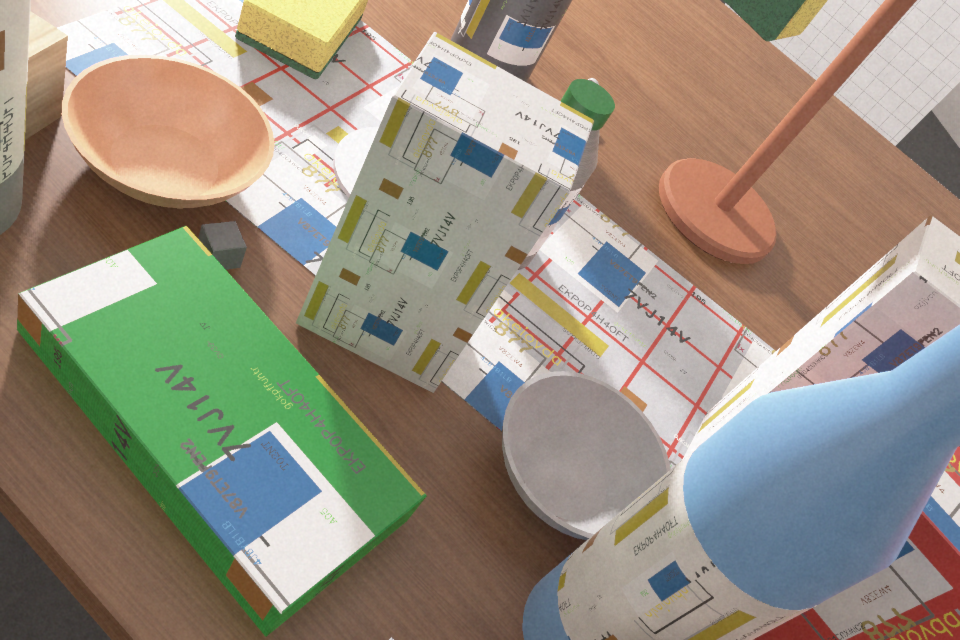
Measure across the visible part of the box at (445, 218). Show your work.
Physical size ~ 8.8 cm
Endpoints: (359, 174), (523, 258)
Apparent size = sqrt((523 - 359)**2 + (258 - 174)**2) = 184 px
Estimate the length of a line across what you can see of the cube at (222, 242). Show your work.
Physical size ~ 2.8 cm
Endpoints: (214, 223), (233, 268)
Apparent size = sqrt((233 - 214)**2 + (268 - 223)**2) = 49 px
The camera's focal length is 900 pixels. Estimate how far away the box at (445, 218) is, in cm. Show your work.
Distance from the camera = focal length * physical size / apparent size = 900 * 8.8 / 184 = 43.0 cm
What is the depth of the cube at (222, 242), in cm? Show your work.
Distance from the camera = focal length * physical size / apparent size = 900 * 2.8 / 49 = 51.4 cm
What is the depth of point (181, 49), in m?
0.61
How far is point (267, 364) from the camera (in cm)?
45.8
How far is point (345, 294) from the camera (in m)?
0.49
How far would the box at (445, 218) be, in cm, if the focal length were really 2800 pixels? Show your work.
Distance from the camera = focal length * physical size / apparent size = 2800 * 8.8 / 184 = 133.9 cm
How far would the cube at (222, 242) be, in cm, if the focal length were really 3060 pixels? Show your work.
Distance from the camera = focal length * physical size / apparent size = 3060 * 2.8 / 49 = 174.9 cm
